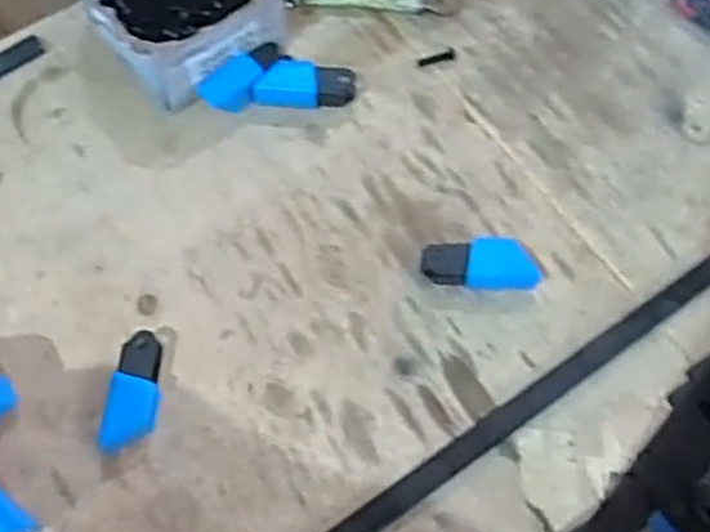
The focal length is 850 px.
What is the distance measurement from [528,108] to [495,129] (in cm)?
3.9

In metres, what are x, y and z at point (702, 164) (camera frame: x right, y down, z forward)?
(0.297, -0.088, 0.745)

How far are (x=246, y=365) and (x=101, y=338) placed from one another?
0.389 ft

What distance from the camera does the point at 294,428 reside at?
0.635 meters

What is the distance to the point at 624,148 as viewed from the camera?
751 millimetres

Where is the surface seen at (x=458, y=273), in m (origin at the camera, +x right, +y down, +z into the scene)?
(0.080, 0.006, 0.673)

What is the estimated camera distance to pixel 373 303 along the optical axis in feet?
2.230

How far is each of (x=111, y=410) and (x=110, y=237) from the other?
0.155 metres

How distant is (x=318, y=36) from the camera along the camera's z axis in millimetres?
793

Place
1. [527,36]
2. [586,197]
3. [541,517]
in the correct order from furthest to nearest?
[527,36] > [586,197] > [541,517]

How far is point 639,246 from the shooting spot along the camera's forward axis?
0.703 m

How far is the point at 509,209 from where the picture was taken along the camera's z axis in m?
0.717

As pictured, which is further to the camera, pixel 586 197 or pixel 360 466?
pixel 586 197

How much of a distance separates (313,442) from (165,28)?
384 millimetres

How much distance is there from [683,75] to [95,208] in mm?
533

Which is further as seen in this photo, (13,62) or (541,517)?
(13,62)

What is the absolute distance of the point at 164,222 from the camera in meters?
0.704

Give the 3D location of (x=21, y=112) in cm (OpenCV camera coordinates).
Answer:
(-30.4, -13.9, 75.7)

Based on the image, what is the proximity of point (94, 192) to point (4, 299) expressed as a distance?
0.382 ft

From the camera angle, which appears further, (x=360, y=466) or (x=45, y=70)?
(x=45, y=70)

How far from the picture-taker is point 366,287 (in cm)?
68.4

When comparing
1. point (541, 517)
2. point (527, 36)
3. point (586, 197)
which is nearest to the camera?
point (541, 517)

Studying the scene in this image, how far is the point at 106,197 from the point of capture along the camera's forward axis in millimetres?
718
